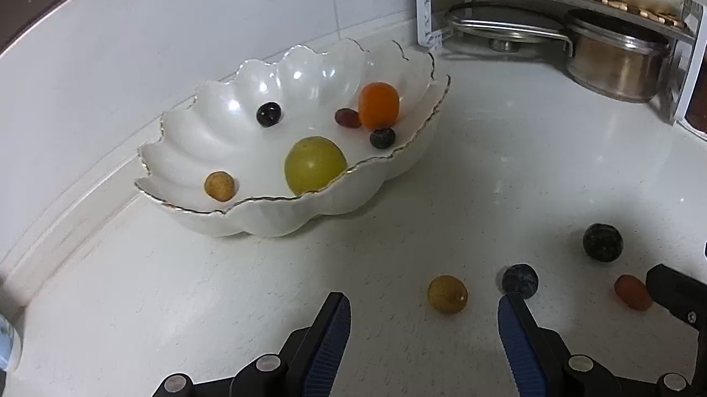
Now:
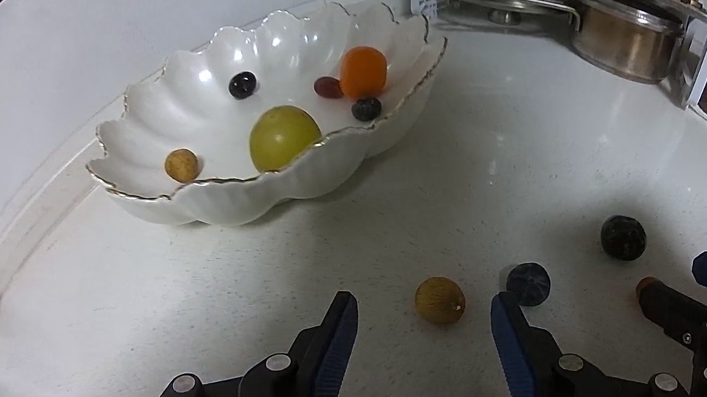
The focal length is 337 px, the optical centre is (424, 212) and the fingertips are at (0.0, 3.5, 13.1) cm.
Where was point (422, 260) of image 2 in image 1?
[433, 263]
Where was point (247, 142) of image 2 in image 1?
[281, 167]
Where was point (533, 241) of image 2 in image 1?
[526, 246]
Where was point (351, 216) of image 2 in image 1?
[373, 229]
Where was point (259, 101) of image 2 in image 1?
[284, 129]
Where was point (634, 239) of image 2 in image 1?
[611, 243]
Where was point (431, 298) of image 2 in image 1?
[441, 291]
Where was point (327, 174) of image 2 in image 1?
[356, 195]
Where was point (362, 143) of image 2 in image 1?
[384, 169]
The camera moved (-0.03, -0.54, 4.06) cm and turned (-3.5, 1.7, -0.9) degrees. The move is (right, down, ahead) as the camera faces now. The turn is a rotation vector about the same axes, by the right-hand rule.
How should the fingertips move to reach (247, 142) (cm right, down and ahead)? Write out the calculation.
Same point in image 1: (281, 167)
Lens distortion: too large to triangulate
Depth ≈ 24.5 cm
Right of the camera ≈ -14.6 cm
Down from the camera ≈ -5.8 cm
Offset = (right, down, depth) - fingertips = (-14.6, -5.8, 24.5) - (0.0, 3.5, 13.1) = (-14.6, -9.3, 11.4) cm
Between the fingers? no
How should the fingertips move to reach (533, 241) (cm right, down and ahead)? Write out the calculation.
Same point in image 1: (526, 246)
Lens distortion: small
Corrected for the turn = (526, 246) rotated by (3.5, -1.7, 0.9) degrees = (514, 227)
Disparity in x = 514 - 533 = -19 px
Pixels from centre = 514 - 424 = 90 px
Depth = (focal length · move right - pixels from centre · move ahead) / disparity = (337 · (-0.03) - 90 · 4.06) / (-19) = (-10.11 - 365.4) / (-19) = -375.51 / (-19) = 19.8 cm
Right of the camera ≈ 6.6 cm
Down from the camera ≈ 1.8 cm
Offset = (right, down, depth) - fingertips = (6.6, 1.8, 19.8) - (0.0, 3.5, 13.1) = (6.6, -1.7, 6.7) cm
Between the fingers? no
